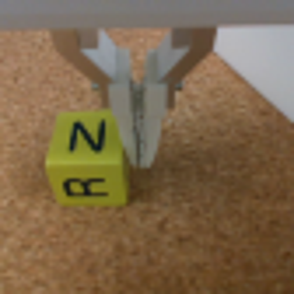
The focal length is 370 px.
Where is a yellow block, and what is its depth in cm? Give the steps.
Pixel: (85, 166)
Opposite edges: (47, 157), (124, 157)
Size in pixels = 124 - 47 = 77 px
Physical size ≈ 3.9 cm
Depth = focal length * physical size / size in pixels = 370 * 3.9 / 77 = 18.7 cm
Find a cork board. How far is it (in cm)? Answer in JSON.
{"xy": [215, 211], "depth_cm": 18.3}
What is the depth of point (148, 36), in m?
0.27
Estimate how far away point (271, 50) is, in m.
0.21
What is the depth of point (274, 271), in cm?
16.3
